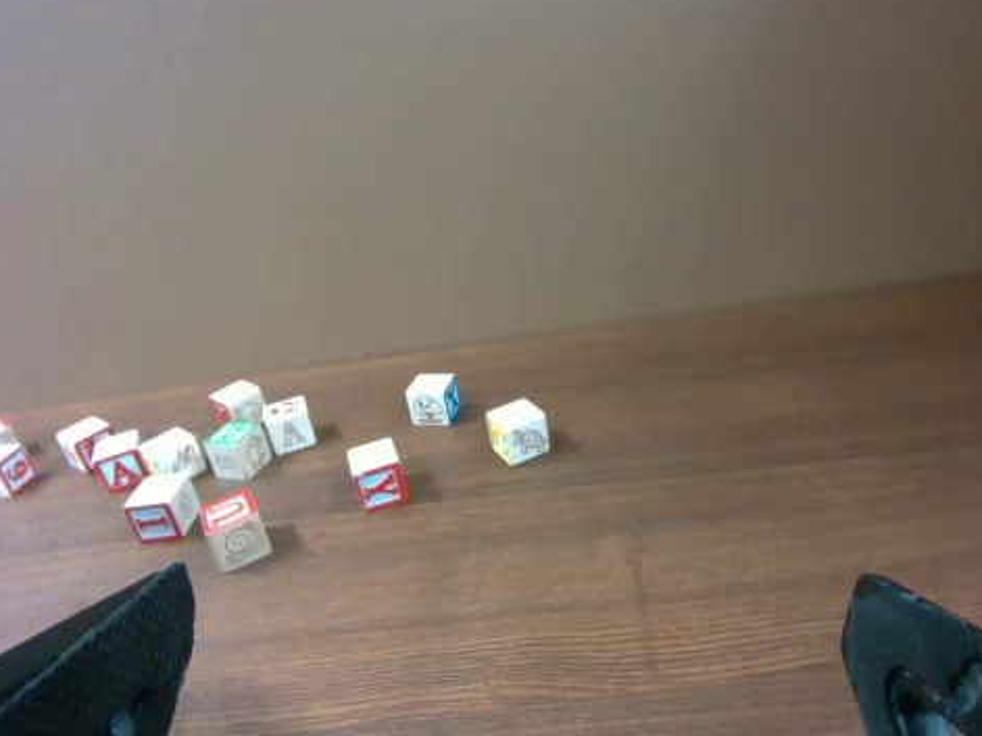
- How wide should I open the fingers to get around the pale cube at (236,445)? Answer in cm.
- 4.1 centimetres
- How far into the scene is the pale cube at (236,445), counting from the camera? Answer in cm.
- 47.4 centimetres
